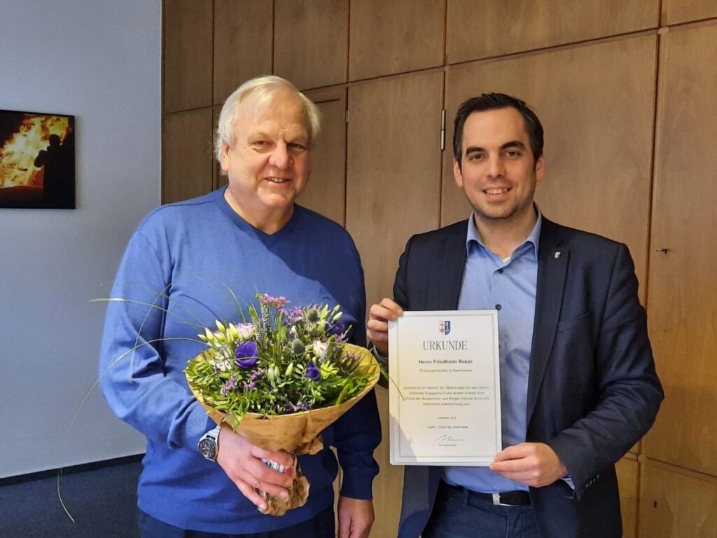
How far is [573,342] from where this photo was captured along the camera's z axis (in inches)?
61.3

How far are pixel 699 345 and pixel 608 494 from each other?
0.94m

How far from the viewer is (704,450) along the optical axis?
2.34m

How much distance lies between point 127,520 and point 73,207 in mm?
2200

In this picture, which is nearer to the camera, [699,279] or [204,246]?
[204,246]

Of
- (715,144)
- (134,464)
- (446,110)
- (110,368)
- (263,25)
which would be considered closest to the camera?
(110,368)

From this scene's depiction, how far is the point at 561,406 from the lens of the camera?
1.56 metres

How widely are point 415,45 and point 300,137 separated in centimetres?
186

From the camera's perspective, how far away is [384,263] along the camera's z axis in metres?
3.50

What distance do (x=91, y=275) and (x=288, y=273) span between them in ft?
12.1

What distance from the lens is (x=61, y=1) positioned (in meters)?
4.70

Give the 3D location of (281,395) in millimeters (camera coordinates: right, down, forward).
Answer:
(-141, 232, 1219)

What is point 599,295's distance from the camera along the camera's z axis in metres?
1.59

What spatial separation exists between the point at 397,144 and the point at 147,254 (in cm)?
205

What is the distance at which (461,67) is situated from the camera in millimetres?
3088

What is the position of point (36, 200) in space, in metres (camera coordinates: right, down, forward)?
(-2.24, -0.47, 4.62)

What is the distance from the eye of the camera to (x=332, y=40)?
3762mm

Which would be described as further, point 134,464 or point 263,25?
point 134,464

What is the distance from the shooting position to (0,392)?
180 inches

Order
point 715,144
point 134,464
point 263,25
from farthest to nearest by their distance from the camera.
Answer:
1. point 134,464
2. point 263,25
3. point 715,144

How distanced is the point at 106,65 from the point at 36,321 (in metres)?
1.92

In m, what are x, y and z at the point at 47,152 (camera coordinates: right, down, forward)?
(-2.18, -0.82, 4.65)

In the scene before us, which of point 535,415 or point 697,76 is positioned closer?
point 535,415
